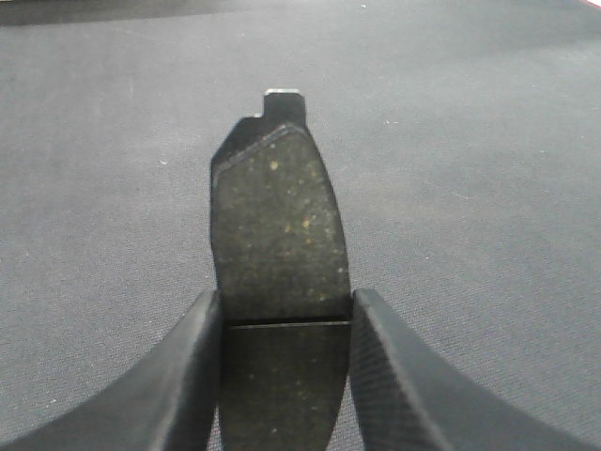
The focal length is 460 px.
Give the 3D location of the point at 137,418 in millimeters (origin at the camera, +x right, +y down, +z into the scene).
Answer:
(-22, 32, 69)

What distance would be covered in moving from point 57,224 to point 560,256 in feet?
1.528

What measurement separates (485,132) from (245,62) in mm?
358

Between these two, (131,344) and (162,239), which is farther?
(162,239)

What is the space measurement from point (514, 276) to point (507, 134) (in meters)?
0.237

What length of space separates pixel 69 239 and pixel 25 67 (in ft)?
1.253

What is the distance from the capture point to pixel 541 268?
1.359 feet

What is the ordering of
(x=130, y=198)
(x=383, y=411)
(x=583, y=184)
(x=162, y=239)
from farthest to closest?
(x=583, y=184), (x=130, y=198), (x=162, y=239), (x=383, y=411)

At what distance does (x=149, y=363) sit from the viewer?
87mm

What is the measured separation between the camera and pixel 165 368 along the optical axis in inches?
3.33

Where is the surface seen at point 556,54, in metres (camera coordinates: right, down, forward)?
(0.440, -0.249, 0.765)

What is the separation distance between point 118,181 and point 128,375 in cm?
43.2

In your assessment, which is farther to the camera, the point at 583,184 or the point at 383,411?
the point at 583,184

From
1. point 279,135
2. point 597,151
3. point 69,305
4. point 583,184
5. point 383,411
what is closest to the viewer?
point 383,411

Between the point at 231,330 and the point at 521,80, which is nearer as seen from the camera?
the point at 231,330

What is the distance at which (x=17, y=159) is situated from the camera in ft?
1.670

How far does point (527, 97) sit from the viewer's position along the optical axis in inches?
25.57

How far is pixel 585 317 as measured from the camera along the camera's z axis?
0.378 meters

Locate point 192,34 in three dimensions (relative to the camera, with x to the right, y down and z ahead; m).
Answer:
(-0.162, -0.286, 0.777)

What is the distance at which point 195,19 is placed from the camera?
2.717 ft

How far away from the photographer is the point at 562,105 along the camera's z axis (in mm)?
634

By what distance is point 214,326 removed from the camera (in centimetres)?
11.0

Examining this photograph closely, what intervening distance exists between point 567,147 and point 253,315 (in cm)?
56.5
